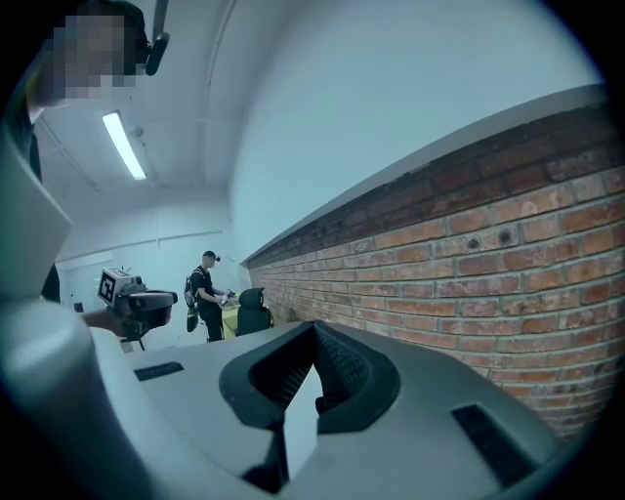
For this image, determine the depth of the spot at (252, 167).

1.117 m.

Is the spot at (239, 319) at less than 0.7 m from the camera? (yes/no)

No.

